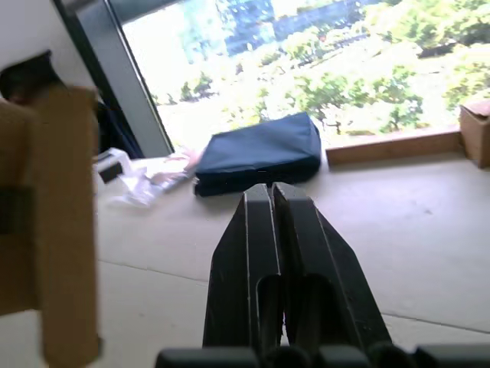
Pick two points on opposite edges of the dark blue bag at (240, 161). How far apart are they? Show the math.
Actual span ≈ 22.5 cm
Edge pixels: (195, 173), (320, 142)
Span in pixels = √((320 - 195)² + (173 - 142)²) = 129 px
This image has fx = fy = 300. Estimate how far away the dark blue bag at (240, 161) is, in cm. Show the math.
Distance from the camera = focal length × actual span / span in pixels = 300 × 22.5 / 129 = 52.3 cm
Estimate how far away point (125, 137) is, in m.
1.012
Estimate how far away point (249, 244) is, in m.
0.067
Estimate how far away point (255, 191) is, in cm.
8.9
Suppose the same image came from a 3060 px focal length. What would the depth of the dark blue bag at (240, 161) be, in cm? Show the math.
Distance from the camera = focal length × actual span / span in pixels = 3060 × 22.5 / 129 = 533.7 cm
